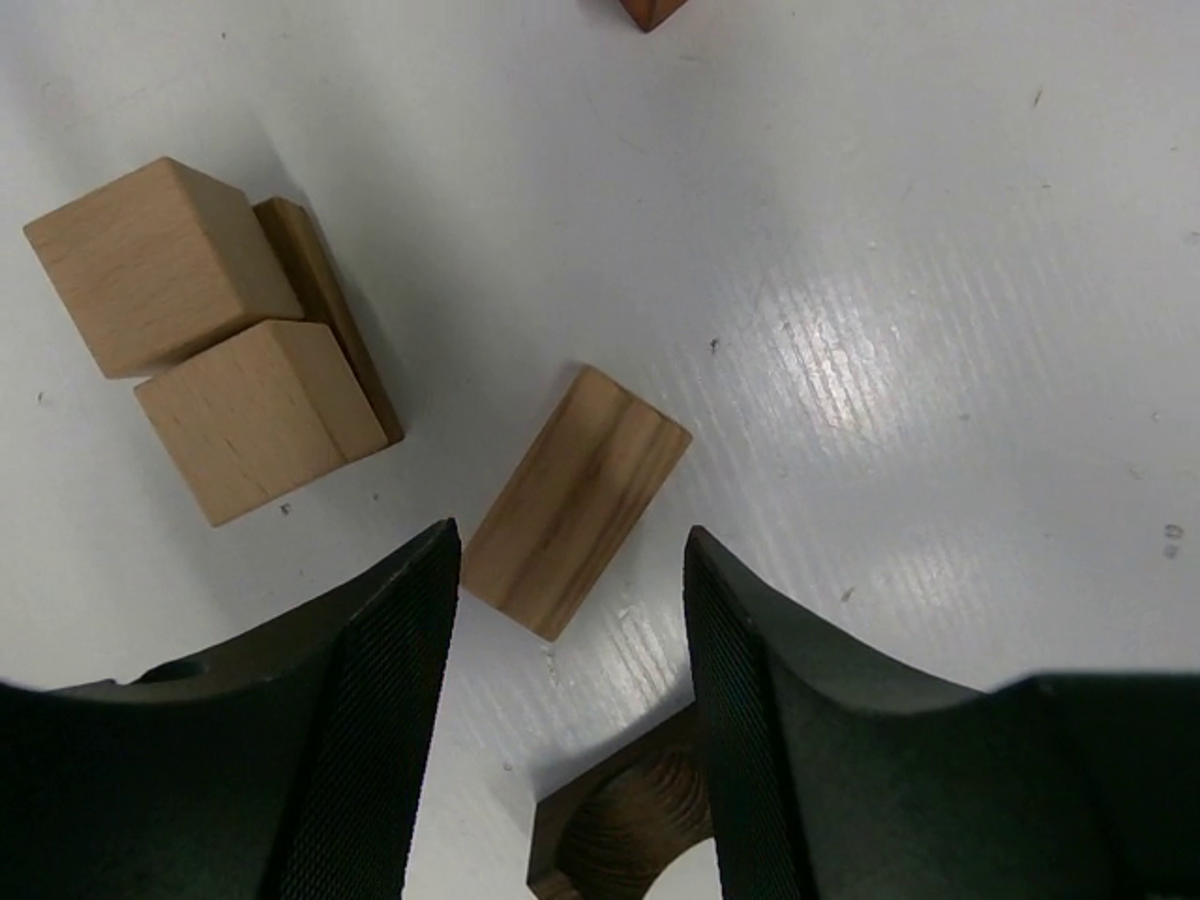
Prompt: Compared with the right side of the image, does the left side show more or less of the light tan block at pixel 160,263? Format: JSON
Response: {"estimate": "more"}

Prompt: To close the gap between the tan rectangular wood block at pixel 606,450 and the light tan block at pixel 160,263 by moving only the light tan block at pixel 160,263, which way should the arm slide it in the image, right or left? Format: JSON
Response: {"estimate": "right"}

